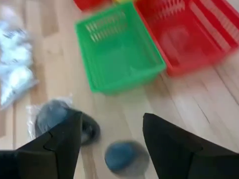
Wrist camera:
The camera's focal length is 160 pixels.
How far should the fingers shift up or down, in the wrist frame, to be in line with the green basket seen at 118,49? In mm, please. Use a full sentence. For the arm to point straight at the green basket seen at 118,49, its up/down shift in the gripper's own frame is 18 mm up.
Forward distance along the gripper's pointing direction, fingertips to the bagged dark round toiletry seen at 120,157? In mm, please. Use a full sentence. The remaining forward travel before the fingers are even with the bagged dark round toiletry seen at 120,157 is 19 mm.
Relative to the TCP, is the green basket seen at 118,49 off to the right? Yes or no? yes
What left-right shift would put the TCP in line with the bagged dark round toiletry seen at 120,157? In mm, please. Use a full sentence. The arm's lateral step to align the jaws with the bagged dark round toiletry seen at 120,157 is 11 mm to the right.
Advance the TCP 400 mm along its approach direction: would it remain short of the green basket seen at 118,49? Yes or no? no
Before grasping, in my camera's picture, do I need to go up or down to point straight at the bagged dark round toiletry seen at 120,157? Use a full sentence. In this camera frame, the fingers aim at the bagged dark round toiletry seen at 120,157 once they move down.
